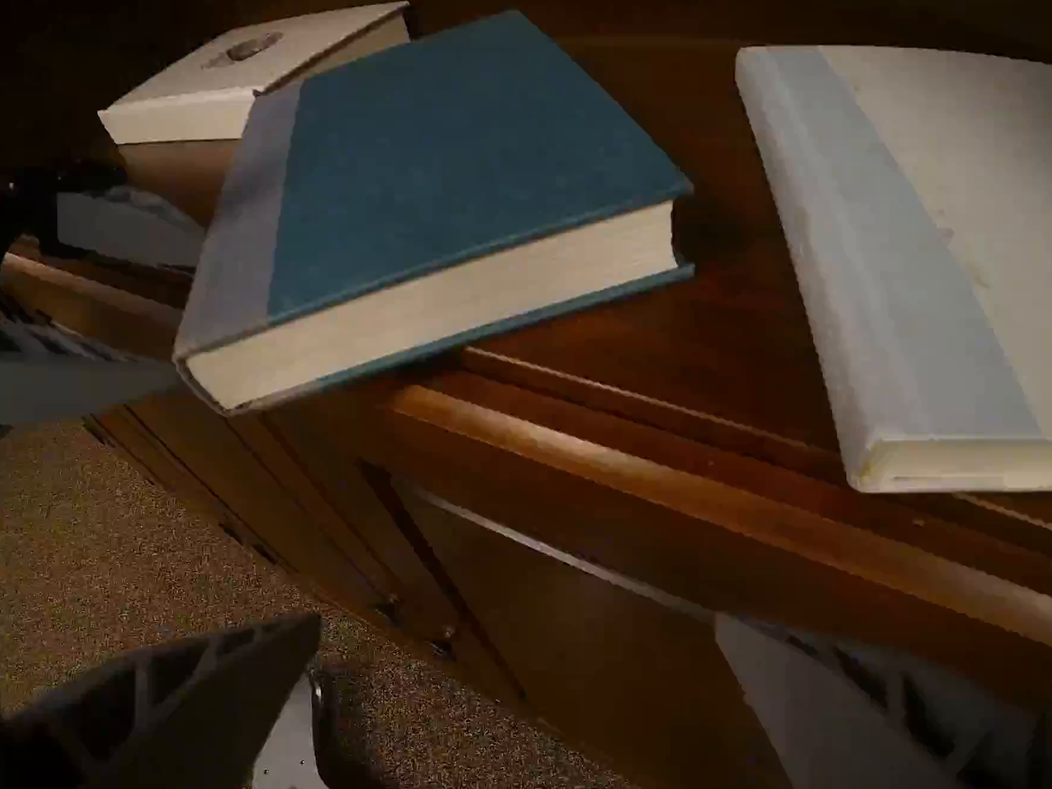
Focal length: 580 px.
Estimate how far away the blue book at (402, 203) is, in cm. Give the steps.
True size ≈ 15.8 cm
Edges: (199, 266), (642, 130)
Size in the image = √((642 - 199)² + (266 - 130)²) = 463 px
Distance = focal length × true size / size in the image = 580 × 15.8 / 463 = 19.8 cm
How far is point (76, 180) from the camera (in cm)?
21.5
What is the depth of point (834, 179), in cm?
16.6
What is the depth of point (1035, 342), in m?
0.116
